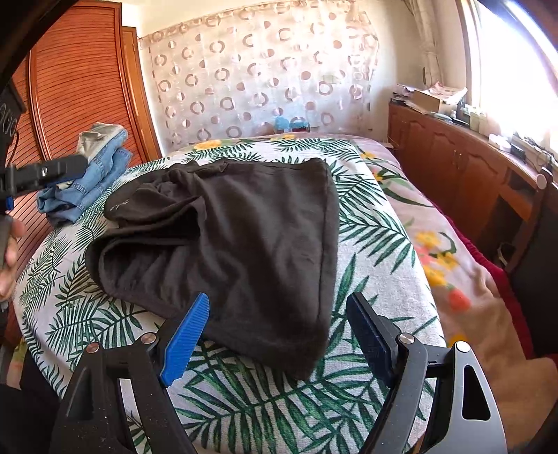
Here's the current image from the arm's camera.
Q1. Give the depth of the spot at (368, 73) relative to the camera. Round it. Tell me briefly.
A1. From the lens, the spot at (368, 73) is about 160 centimetres away.

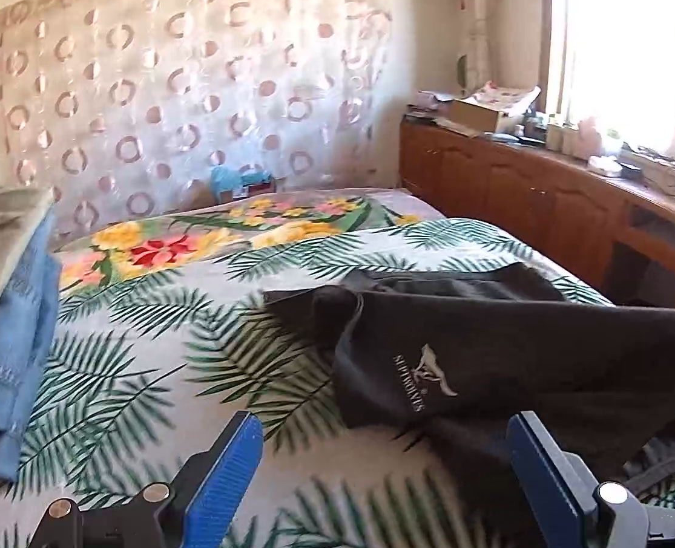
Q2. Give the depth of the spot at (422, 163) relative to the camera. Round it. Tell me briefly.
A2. From the lens, the spot at (422, 163) is about 208 centimetres away.

